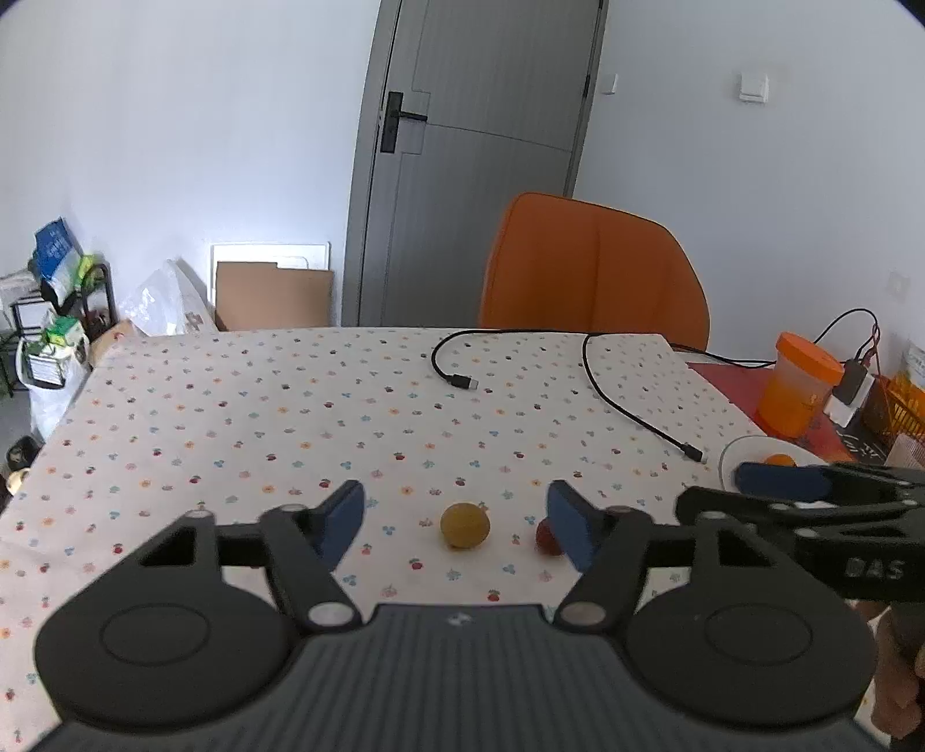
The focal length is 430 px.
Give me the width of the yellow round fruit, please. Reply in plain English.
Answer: For the yellow round fruit, the width is 29 mm.
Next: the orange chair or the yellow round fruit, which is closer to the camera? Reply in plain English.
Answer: Between the yellow round fruit and the orange chair, the nearer to the camera turns out to be the yellow round fruit.
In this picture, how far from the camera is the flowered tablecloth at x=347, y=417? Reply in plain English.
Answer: Seen from the camera, the flowered tablecloth lies at a depth of 315 mm.
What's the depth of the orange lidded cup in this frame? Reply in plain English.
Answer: In camera coordinates, the orange lidded cup has a depth of 379 mm.
